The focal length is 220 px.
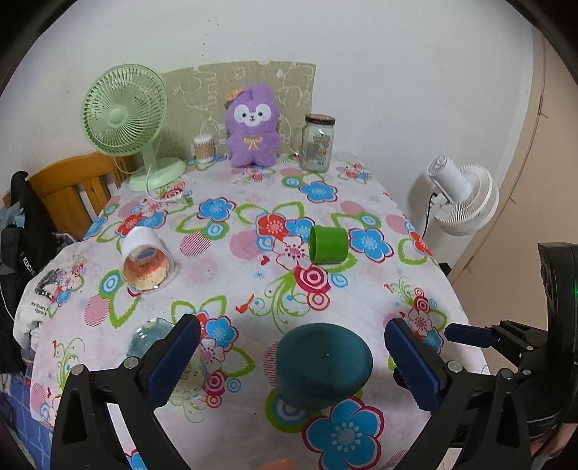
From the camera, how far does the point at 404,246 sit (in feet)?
1.186

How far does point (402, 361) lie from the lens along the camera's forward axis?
8.5 centimetres

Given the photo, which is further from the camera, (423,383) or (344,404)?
(344,404)

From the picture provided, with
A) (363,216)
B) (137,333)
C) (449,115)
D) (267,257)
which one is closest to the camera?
(137,333)

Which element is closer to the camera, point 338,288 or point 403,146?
point 338,288

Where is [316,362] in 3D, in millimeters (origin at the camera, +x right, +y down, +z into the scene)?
(15, 66, 121)

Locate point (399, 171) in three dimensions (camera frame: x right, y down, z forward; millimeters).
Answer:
(402, -299, 712)

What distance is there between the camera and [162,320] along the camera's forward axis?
0.560 feet

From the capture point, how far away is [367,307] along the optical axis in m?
0.273

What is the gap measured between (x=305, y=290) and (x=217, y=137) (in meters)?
0.524

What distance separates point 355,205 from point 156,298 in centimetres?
39.7

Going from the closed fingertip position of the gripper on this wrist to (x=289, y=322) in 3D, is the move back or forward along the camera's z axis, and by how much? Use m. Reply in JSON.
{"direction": "forward", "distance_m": 0.124}

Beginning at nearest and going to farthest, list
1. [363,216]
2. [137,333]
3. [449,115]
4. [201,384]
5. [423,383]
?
[423,383] < [137,333] < [201,384] < [363,216] < [449,115]

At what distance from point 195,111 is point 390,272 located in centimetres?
62.1

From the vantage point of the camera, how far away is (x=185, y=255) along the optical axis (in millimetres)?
316

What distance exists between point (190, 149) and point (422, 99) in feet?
2.503

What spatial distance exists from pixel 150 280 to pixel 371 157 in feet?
2.338

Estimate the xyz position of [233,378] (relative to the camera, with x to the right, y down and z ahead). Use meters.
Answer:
(-0.060, 0.133, 0.201)

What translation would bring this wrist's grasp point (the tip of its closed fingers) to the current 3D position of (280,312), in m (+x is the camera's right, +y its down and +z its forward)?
(-0.013, 0.039, 0.132)

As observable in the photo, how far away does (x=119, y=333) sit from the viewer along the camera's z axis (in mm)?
214

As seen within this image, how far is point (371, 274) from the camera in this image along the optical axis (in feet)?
1.023

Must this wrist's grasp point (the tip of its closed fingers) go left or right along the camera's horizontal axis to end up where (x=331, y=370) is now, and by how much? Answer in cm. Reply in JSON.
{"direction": "right", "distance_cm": 2.4}

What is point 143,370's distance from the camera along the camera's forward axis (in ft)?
0.201

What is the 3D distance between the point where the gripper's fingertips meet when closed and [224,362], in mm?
139

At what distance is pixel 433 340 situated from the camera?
0.233 metres

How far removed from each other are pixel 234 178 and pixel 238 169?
0.051 m

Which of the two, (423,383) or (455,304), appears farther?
(455,304)
